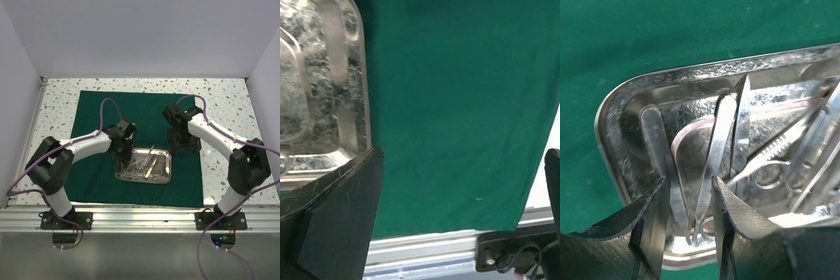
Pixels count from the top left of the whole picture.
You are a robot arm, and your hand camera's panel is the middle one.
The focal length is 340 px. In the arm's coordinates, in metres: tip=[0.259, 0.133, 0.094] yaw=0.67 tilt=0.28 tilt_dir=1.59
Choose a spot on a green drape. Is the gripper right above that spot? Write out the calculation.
Green drape: pixel (469, 31)
Where the gripper would land: (441, 64)
Gap right in the image: about 0.017 m
Gap up in the image: about 0.021 m
Image right, in the arm's axes = (cos(yaw), sin(yaw)) = (cos(0.67), sin(0.67)) = (0.784, 0.621)
Image up, in the arm's axes = (-sin(yaw), cos(yaw)) = (-0.621, 0.784)
Move = gap right * image right + gap up * image up = 0.017 * (0.784, 0.621) + 0.021 * (-0.621, 0.784) = (0.000, 0.027) m
New position = tip + move = (0.259, 0.133) + (0.000, 0.027) = (0.259, 0.160) m
Length of the move = sqrt(0.000^2 + 0.027^2) = 0.027 m
Lined up (within 0.02 m)? 0.027 >= 0.02, so no
